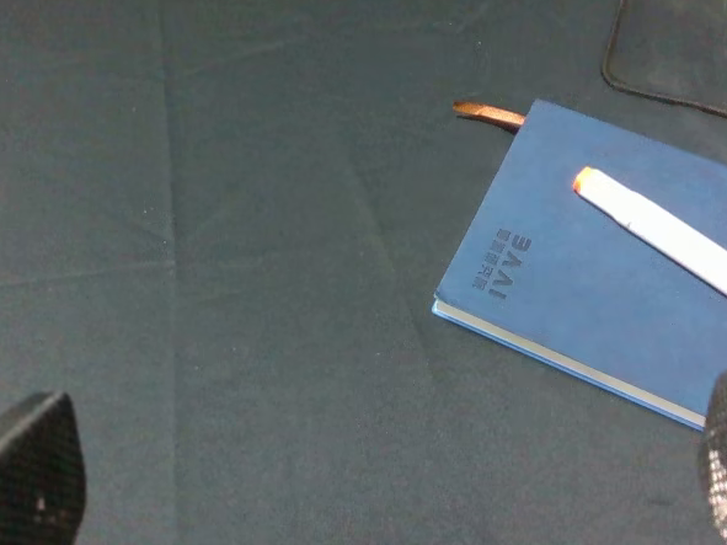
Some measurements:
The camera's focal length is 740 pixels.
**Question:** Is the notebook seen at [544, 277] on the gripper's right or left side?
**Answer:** Right.

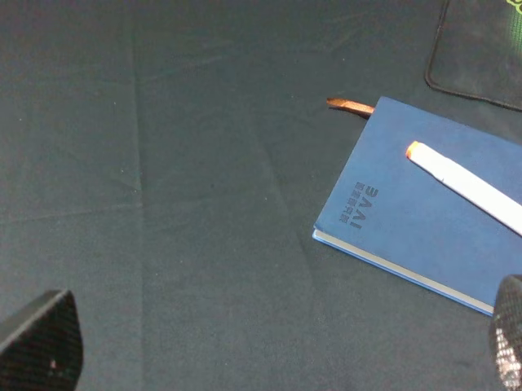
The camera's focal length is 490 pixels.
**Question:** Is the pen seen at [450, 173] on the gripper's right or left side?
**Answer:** Right.

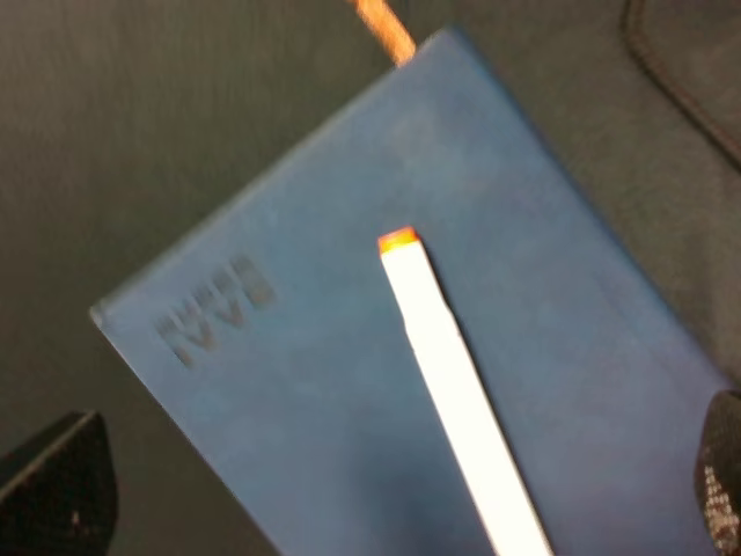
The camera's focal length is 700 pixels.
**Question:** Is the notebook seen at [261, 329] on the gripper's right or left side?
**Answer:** Left.

